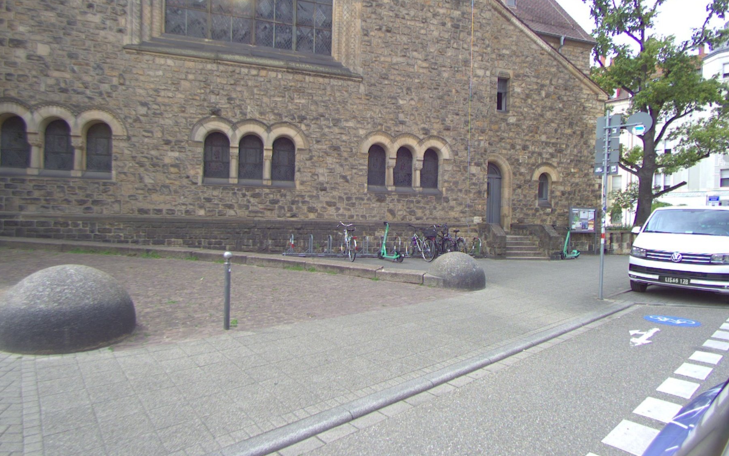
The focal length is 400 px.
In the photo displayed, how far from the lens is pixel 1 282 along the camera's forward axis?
5.21m

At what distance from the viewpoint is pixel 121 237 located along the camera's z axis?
1154 centimetres

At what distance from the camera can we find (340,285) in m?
8.01

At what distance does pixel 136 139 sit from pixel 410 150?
885cm

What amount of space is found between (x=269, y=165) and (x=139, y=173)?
3761 mm

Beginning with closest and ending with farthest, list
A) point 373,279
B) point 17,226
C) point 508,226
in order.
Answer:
point 373,279 < point 17,226 < point 508,226

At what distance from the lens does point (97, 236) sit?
11334mm

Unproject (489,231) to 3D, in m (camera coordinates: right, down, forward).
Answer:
(4.43, 0.11, 14.34)

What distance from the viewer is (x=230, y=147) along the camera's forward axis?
1250 centimetres

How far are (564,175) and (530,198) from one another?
1978mm

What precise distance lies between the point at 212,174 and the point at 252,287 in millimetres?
6658

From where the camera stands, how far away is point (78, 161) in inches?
448

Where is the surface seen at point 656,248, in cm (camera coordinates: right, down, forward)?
(602, 42, 844)

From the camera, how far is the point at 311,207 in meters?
13.2

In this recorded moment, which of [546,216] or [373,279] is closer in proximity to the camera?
[373,279]

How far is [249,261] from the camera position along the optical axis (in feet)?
31.7

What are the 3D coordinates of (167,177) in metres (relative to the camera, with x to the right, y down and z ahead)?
(-5.89, -1.45, 11.94)

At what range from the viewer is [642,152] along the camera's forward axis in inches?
1504

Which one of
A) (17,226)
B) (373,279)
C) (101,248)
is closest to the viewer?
(373,279)

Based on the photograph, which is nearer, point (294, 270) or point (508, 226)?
point (294, 270)

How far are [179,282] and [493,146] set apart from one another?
13.2m

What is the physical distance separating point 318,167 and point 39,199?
310 inches
